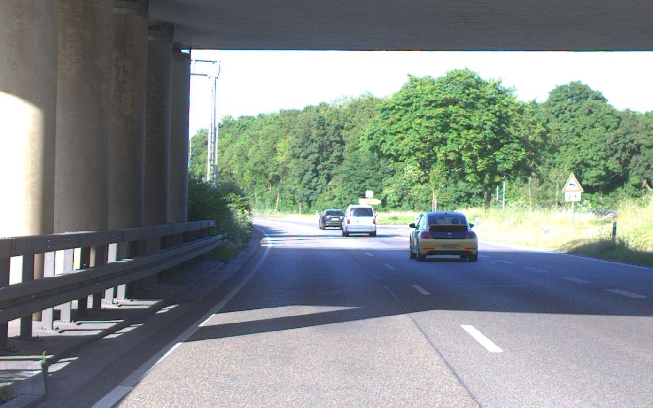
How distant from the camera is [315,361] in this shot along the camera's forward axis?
16.7m

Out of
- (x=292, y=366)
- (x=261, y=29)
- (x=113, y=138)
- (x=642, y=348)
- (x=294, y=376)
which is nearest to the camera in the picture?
(x=294, y=376)

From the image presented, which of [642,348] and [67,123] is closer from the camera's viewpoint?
[642,348]

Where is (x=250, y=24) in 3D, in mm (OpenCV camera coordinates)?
(-1650, -3863, 34890)

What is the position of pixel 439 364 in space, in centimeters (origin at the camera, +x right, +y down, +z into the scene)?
(115, 162, 1633)

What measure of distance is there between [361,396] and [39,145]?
8033 millimetres

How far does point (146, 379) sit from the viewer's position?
14868 mm

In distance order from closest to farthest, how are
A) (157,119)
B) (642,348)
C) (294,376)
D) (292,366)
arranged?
(294,376) < (292,366) < (642,348) < (157,119)

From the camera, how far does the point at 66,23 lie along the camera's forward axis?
2036 cm

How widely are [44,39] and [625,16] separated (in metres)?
14.2

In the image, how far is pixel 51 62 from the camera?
66.2 ft

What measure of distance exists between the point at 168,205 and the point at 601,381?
22150mm

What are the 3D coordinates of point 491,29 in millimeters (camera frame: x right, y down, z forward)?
(3489, -3662, 34028)

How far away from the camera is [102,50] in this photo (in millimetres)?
25300

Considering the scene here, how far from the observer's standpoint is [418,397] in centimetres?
1341

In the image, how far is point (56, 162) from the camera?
66.4 ft

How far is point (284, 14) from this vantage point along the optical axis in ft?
108

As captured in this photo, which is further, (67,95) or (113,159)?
(113,159)

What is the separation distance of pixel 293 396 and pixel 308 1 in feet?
57.6

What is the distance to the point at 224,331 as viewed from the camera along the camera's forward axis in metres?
20.7

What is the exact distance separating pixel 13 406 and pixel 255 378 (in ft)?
10.6

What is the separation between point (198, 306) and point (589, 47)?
13778mm

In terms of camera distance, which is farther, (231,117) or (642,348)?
(231,117)
